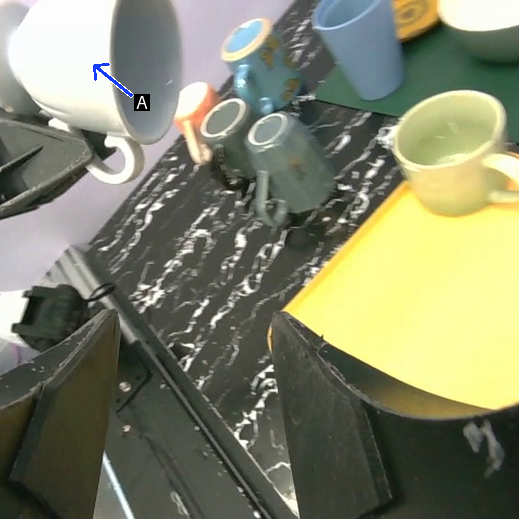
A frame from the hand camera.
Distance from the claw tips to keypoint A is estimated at 137 mm.
